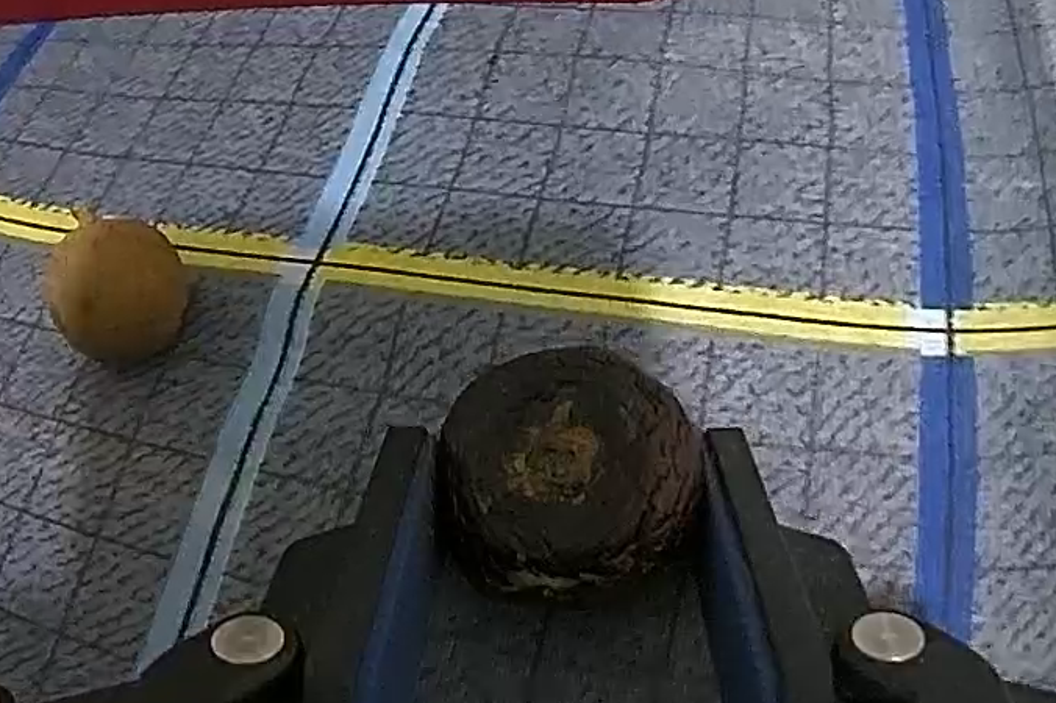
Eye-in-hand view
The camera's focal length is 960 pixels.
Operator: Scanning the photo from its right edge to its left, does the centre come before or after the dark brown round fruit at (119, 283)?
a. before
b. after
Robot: a
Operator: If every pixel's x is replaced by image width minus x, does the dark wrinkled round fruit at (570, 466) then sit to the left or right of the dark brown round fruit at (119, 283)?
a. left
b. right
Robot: a
